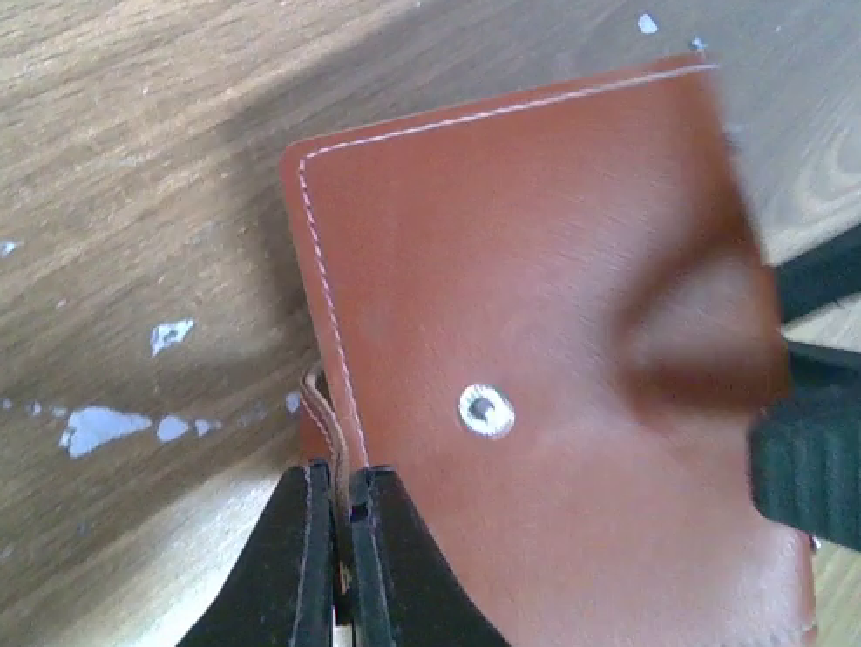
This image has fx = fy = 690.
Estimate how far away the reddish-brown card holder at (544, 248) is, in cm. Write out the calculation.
Real size ~ 8.7 cm
Opposite edges: (307, 434), (784, 347)
Apparent size = sqrt((784 - 307)**2 + (434 - 347)**2) = 485 px
Distance = focal length * real size / apparent size = 690 * 8.7 / 485 = 12.4 cm
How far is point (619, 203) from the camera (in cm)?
11.8
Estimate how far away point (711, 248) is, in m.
0.12
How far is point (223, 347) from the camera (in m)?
0.12
